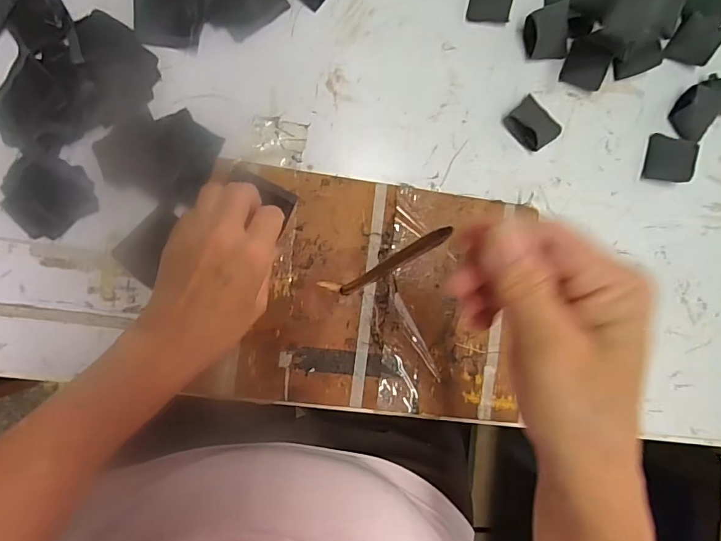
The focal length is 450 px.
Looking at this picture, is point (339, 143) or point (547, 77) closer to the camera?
point (339, 143)

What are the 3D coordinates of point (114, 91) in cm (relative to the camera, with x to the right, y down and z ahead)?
(-18.3, -13.3, 33.2)

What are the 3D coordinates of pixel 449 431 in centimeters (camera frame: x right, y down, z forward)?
(8.1, 14.7, 41.5)

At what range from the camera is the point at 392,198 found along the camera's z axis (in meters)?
0.365

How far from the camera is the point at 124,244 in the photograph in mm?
338

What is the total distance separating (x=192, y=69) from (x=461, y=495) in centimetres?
43.6

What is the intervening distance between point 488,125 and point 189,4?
25.8 cm

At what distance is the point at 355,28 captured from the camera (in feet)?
1.259

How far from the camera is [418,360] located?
0.361 metres

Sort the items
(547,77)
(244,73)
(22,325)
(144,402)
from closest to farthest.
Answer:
(144,402) < (22,325) < (244,73) < (547,77)

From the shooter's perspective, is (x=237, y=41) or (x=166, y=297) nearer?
(x=166, y=297)

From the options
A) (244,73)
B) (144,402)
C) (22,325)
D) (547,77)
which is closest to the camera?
(144,402)

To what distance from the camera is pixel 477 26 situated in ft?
1.319

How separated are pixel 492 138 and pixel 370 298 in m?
0.176

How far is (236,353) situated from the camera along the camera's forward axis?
1.097 ft

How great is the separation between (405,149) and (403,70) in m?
0.068

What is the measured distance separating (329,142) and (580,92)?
0.231m

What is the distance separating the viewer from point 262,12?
1.204 feet

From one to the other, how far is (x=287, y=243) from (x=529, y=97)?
24.4cm

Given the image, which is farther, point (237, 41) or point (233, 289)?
point (237, 41)

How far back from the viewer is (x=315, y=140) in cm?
36.9

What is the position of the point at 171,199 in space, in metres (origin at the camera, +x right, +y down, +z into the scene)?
(-0.145, -0.054, 0.341)

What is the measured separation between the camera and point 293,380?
0.341m
